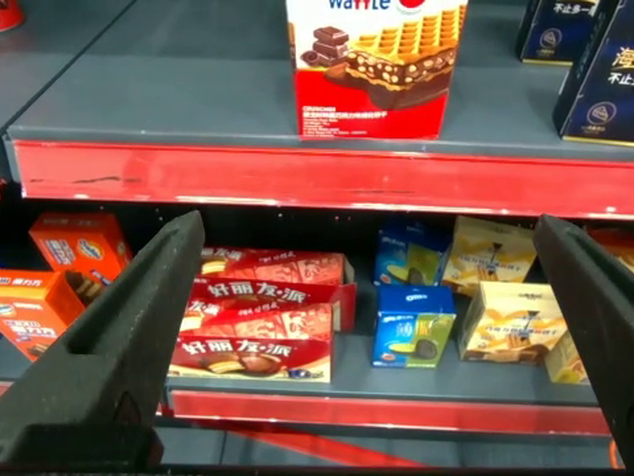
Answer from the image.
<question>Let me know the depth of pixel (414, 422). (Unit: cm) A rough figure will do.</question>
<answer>Roughly 57 centimetres.</answer>
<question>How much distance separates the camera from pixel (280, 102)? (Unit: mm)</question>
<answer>Roughly 291 millimetres.</answer>
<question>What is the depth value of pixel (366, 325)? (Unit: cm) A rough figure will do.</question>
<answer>Roughly 60 centimetres.</answer>
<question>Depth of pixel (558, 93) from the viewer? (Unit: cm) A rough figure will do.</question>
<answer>Roughly 30 centimetres.</answer>
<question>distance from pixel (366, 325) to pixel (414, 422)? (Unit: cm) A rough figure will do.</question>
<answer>Roughly 14 centimetres.</answer>
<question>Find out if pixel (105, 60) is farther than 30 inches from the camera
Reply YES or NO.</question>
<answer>NO.</answer>
